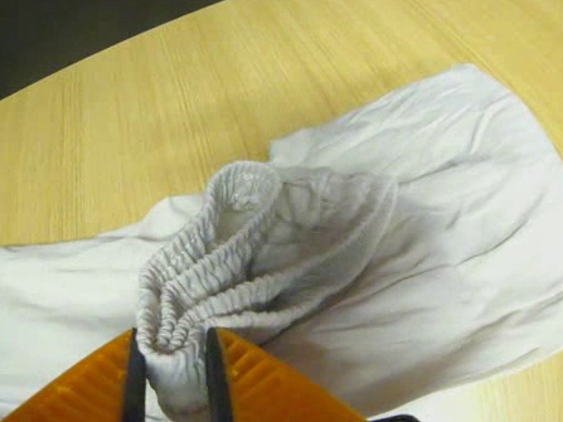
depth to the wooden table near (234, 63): 0.386 m
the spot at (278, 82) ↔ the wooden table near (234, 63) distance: 0.061 m
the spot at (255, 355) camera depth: 0.123 m
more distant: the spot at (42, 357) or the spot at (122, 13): the spot at (122, 13)
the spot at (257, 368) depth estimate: 0.115 m
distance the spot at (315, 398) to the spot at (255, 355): 0.031 m
